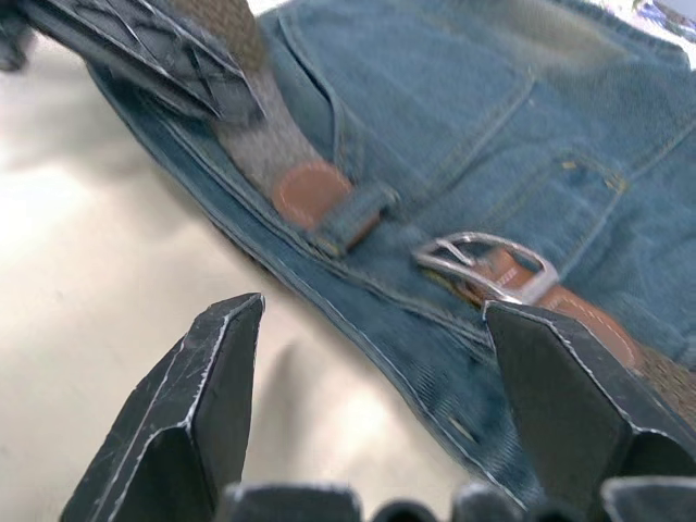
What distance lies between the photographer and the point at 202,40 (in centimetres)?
15.6

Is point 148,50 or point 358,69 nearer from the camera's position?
point 148,50

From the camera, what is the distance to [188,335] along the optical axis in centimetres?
7.5

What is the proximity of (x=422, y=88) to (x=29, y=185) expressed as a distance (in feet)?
0.620

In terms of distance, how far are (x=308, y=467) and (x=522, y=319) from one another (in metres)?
0.076

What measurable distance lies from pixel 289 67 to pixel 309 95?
0.026 metres

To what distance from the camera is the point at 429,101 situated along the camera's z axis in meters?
0.225

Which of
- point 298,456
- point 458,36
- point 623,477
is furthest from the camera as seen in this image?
point 458,36

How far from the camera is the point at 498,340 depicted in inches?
3.91

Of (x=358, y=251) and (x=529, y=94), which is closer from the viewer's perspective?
(x=358, y=251)

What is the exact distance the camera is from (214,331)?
0.076 metres

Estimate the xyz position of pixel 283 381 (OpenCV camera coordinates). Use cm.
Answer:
(-2.1, 3.9, 13.5)

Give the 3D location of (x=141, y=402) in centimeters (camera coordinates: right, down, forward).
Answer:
(-3.1, 2.1, 6.2)

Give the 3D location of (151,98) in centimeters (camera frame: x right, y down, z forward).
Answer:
(-7.9, -6.4, 16.8)

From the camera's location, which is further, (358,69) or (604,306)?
(358,69)

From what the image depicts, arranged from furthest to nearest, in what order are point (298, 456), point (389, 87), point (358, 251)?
1. point (389, 87)
2. point (358, 251)
3. point (298, 456)

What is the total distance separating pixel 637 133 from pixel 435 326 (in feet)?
0.695

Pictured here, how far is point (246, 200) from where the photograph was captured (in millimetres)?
162

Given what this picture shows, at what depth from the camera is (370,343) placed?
0.137 meters

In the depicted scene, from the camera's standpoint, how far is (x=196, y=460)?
0.198 ft

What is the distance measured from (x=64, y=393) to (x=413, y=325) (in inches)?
4.23

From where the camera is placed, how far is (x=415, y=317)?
0.147 metres

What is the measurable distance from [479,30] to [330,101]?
0.521 ft
